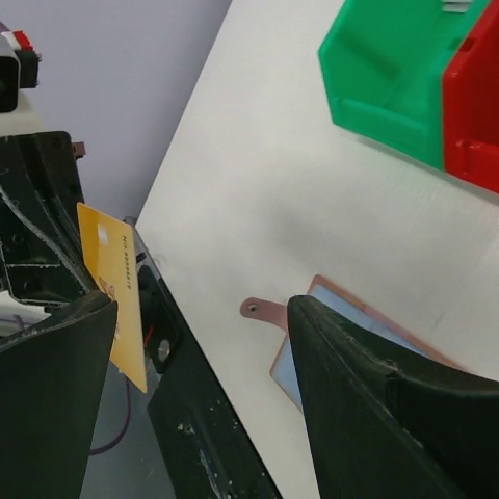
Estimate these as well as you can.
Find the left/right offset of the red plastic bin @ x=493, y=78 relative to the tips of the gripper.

Right by 15.6 cm.

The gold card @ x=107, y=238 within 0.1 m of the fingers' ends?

Yes.

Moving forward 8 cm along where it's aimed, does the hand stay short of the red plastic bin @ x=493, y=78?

Yes.

